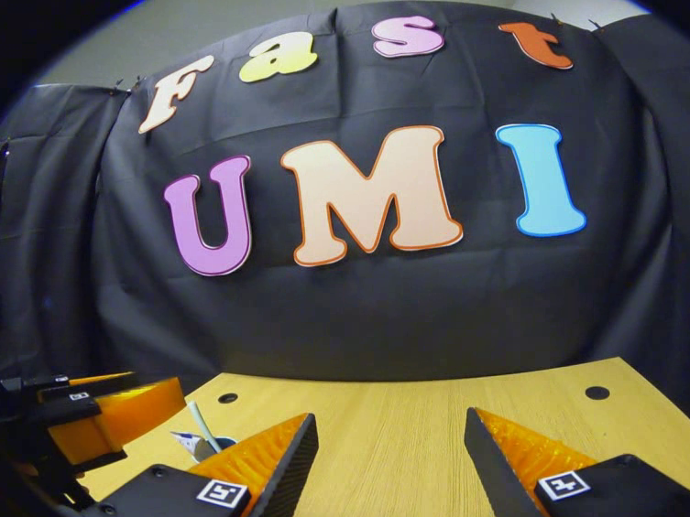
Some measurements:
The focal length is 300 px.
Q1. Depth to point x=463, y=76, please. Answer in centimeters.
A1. 52.4

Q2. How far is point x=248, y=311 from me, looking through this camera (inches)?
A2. 26.9

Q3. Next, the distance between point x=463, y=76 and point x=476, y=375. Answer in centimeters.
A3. 81.8

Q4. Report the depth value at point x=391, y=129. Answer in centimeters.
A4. 56.5

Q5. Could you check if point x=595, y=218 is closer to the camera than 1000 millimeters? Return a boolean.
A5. true

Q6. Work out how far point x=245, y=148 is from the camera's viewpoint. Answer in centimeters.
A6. 63.9

